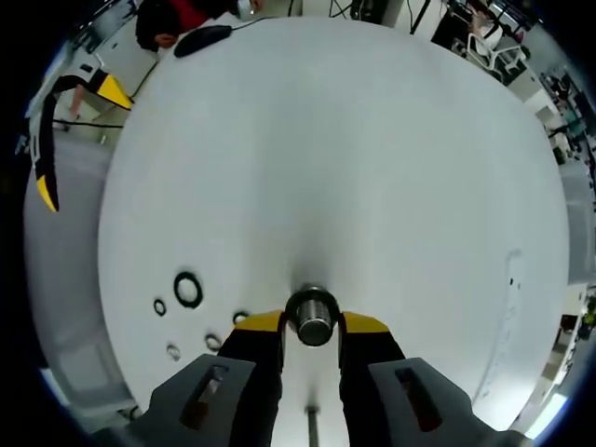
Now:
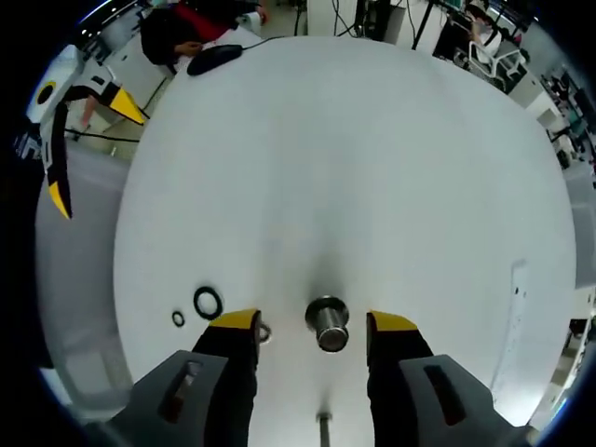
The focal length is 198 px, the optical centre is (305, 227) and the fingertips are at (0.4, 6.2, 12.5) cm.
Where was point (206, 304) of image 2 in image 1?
[186, 291]
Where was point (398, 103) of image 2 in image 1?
[391, 90]
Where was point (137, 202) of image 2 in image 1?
[120, 190]
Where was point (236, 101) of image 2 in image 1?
[222, 82]
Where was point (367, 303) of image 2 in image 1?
[351, 297]
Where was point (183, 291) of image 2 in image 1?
[164, 278]
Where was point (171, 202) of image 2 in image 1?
[154, 188]
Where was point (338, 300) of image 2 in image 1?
[323, 292]
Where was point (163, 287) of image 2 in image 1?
[144, 275]
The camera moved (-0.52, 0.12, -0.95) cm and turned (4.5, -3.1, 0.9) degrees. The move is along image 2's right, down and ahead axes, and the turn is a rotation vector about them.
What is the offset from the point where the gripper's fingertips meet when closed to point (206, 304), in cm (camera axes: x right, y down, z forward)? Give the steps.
Match in image 1: (186, 291)
Lens distortion: too large to triangulate
Depth ≈ 16.5 cm
Right of the camera ≈ -9.6 cm
Down from the camera ≈ 7.5 cm
From the fingertips = (right, down, depth) - fingertips = (-9.6, 7.5, 16.5) - (0.4, 6.2, 12.5) = (-10.0, 1.3, 4.0) cm
Between the fingers? no
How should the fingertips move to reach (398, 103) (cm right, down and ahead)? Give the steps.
Match in image 1: (391, 90)
Lens distortion: too large to triangulate
Depth ≈ 20.3 cm
Right of the camera ≈ 12.3 cm
Down from the camera ≈ -16.3 cm
From the fingertips = (right, down, depth) - fingertips = (12.3, -16.3, 20.3) - (0.4, 6.2, 12.5) = (11.9, -22.5, 7.8) cm
Between the fingers? no
